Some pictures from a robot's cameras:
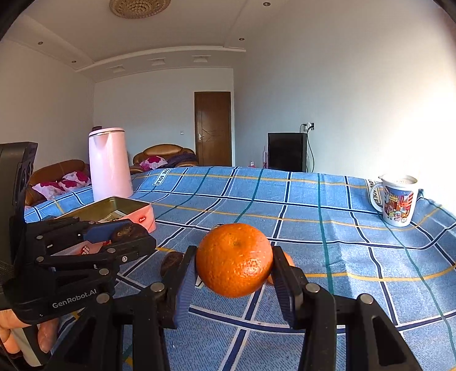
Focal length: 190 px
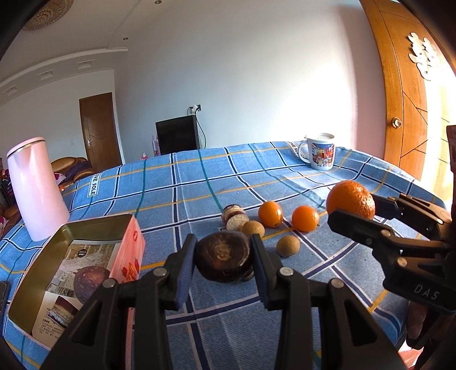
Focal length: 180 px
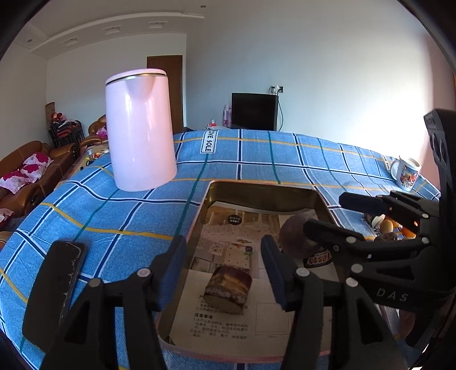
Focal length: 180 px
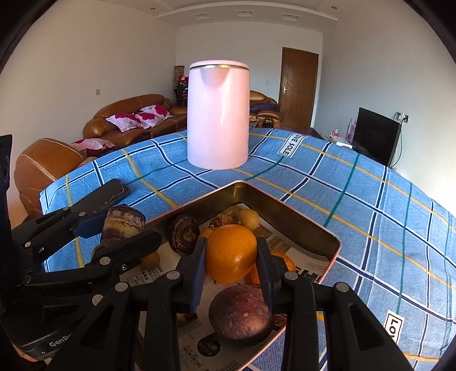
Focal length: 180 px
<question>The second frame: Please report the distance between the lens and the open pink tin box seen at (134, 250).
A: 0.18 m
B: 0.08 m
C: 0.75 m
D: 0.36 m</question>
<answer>A</answer>
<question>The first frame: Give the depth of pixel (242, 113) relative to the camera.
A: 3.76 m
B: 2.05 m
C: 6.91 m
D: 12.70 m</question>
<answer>A</answer>
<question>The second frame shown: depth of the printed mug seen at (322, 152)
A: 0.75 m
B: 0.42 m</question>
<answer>B</answer>
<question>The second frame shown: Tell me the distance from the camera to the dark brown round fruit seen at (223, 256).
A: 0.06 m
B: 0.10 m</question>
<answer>B</answer>
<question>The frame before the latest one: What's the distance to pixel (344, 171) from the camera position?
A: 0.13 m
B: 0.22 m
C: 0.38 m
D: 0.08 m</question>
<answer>C</answer>
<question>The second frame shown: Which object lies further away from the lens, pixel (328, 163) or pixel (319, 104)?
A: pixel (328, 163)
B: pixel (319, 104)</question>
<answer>B</answer>
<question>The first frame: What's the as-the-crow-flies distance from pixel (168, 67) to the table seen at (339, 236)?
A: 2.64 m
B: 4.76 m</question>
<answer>B</answer>
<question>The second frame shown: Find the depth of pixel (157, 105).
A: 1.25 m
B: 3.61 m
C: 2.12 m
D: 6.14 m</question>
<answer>C</answer>
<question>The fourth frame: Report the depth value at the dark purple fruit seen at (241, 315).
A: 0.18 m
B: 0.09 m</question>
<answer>B</answer>
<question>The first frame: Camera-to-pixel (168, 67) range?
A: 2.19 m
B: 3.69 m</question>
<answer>B</answer>
